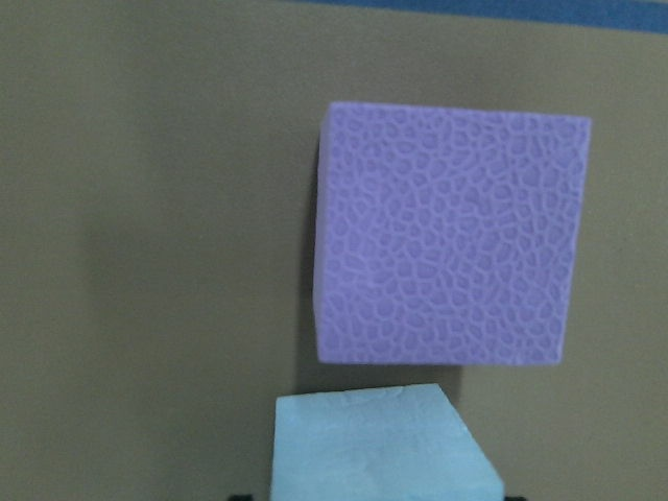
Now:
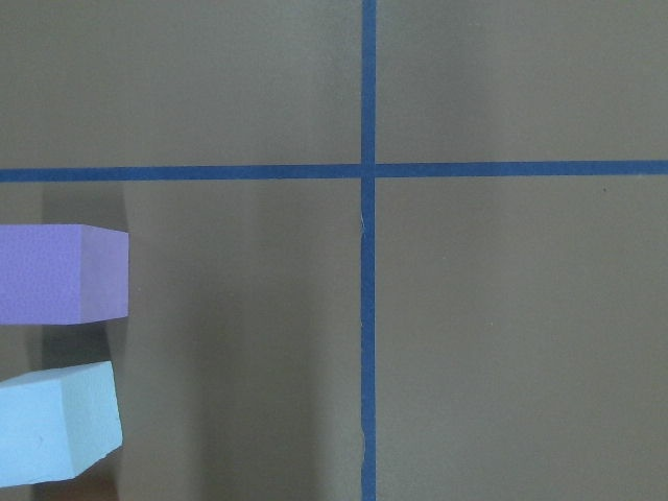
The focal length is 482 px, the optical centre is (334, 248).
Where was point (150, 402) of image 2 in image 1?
[498, 452]
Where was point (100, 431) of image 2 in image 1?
out of view
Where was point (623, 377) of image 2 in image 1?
out of view
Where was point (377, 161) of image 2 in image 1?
out of view
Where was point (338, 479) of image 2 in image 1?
out of view
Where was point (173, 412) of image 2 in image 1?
[537, 468]
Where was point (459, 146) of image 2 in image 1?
out of view
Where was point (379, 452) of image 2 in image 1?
out of view
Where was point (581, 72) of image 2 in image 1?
out of view
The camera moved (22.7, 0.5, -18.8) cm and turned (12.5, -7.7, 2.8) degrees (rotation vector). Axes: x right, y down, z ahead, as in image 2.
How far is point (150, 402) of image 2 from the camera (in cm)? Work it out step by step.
In image 1: (498, 452)
Lens distortion: small
Corrected for the turn = (498, 452) rotated by (-12.5, 7.7, -2.8) degrees = (618, 598)
Disparity in x = 618 - 150 = 468 px
Pixels from centre = 618 - 334 = 284 px
Depth = (focal length · move right - pixels from centre · move ahead) / disparity = (482 · 22.7 - 284 · (-18.8)) / 468 = (10941.4 - (-5339.2)) / 468 = 16280.6 / 468 = 34.8 cm
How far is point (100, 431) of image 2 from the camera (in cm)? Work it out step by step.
In image 1: out of view, so can't triangulate
Depth by eye ≈ 32.1 cm
